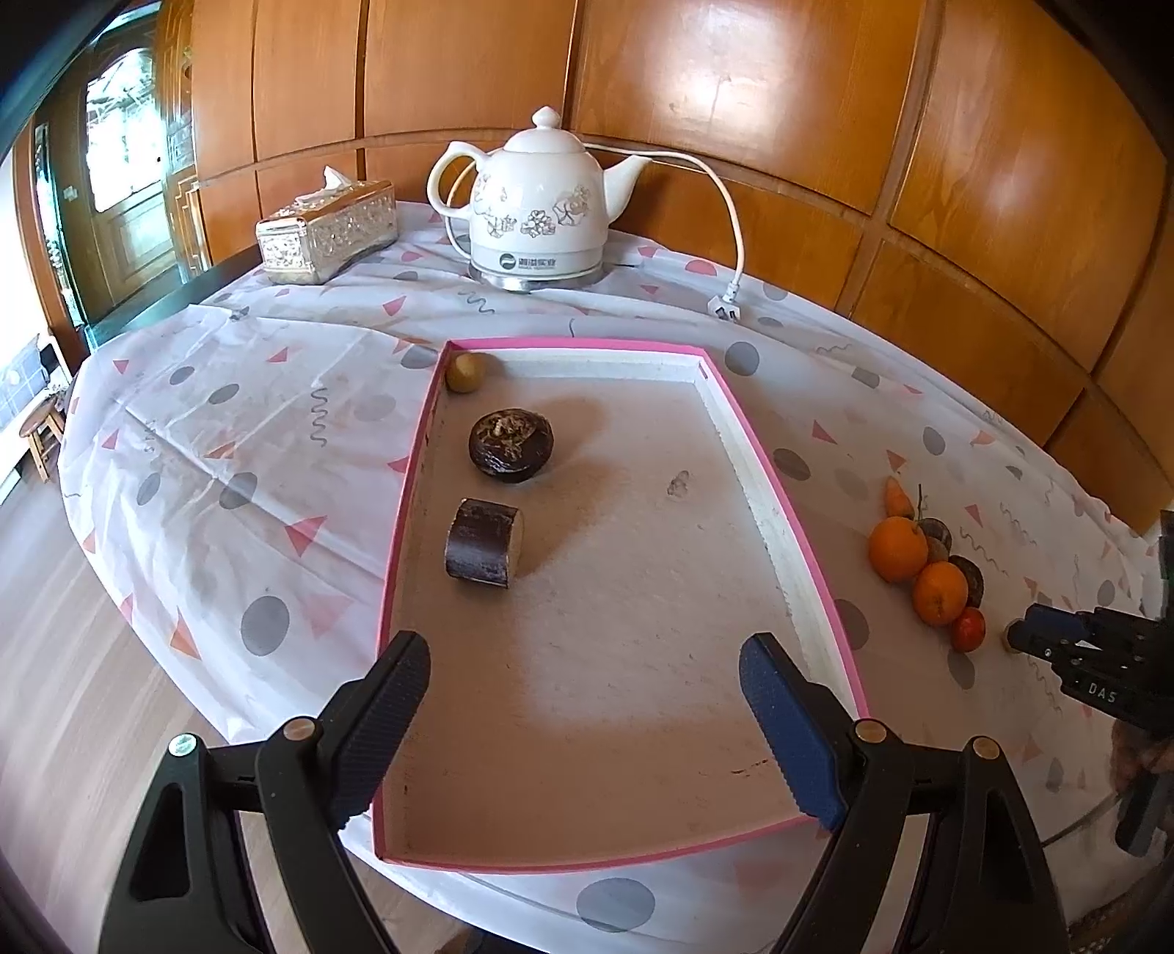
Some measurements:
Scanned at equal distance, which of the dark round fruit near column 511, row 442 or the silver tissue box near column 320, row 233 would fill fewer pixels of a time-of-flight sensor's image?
The dark round fruit.
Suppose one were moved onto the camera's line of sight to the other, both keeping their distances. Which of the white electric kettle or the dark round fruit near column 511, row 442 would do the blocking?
The dark round fruit.
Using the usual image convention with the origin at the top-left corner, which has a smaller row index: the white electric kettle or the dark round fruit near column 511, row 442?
The white electric kettle.
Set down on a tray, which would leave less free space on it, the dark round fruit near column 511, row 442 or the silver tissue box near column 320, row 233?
The silver tissue box.
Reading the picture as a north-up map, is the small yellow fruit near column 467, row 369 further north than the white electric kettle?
No.
